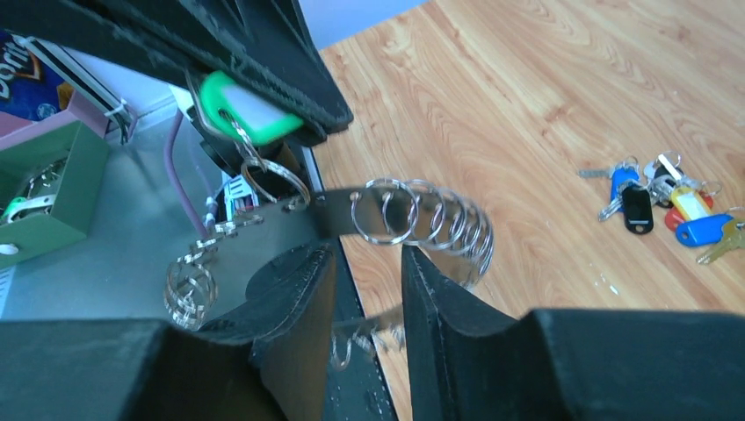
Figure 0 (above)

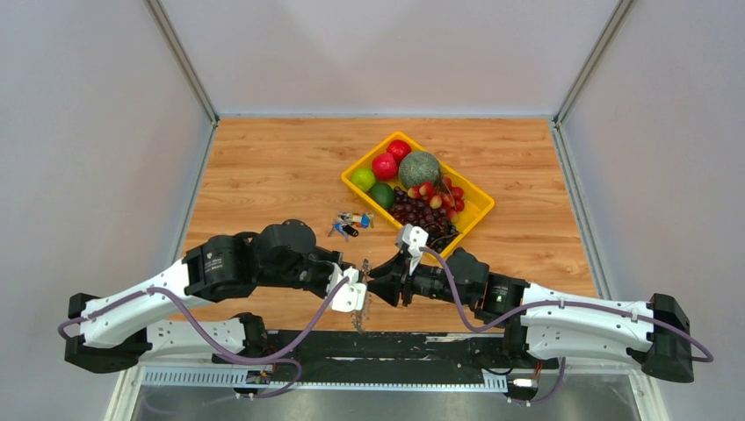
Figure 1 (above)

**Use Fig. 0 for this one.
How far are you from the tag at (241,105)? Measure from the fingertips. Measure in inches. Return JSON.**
{"value_in": 2.9}

